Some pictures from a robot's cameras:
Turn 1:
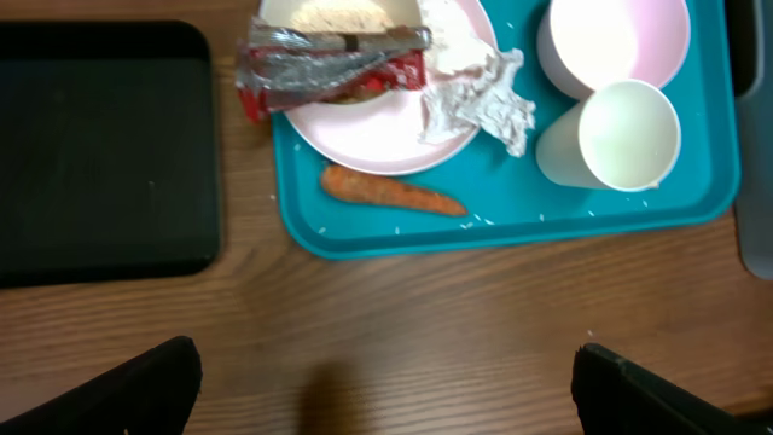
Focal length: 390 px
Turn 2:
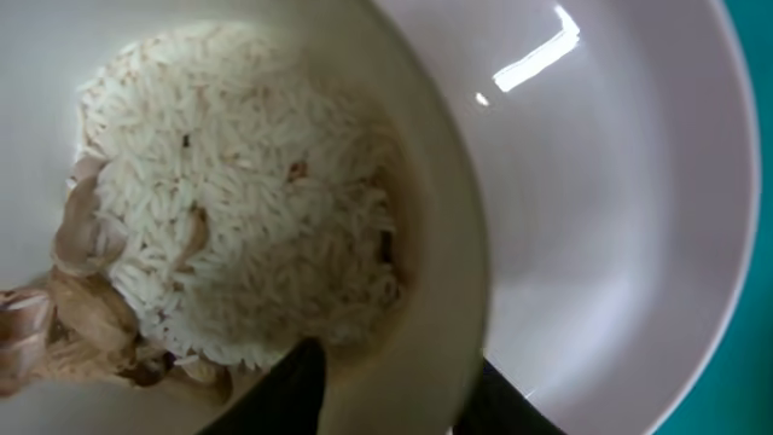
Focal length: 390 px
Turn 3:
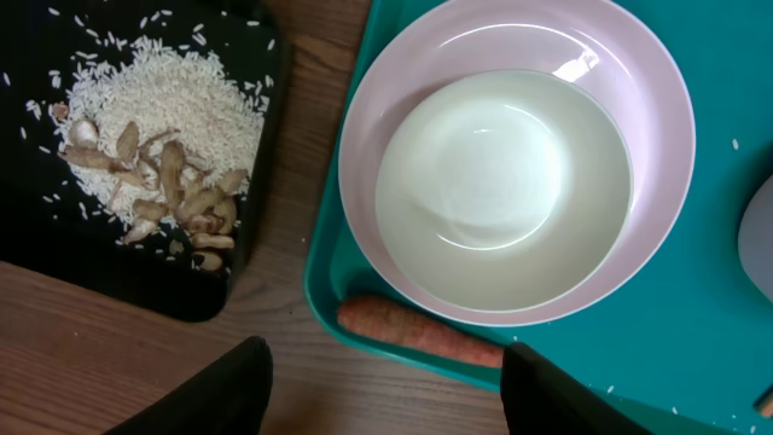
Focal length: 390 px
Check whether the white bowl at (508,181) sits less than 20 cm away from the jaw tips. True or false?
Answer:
true
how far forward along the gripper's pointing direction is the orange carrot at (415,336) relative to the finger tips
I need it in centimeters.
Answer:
Close to 11.6 cm.
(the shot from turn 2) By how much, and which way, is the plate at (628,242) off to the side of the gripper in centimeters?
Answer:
Looks like 6.7 cm to the right.
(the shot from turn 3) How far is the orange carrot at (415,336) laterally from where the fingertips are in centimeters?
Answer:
Approximately 1.8 cm to the right.
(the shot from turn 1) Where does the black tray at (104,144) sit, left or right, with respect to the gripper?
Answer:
Left, judging by the image.
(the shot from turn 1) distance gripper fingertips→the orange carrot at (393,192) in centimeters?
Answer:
Around 22.4 cm to the orange carrot at (393,192).
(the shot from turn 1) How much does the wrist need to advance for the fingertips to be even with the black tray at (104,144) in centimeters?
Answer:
23.2 cm from the fingertips.
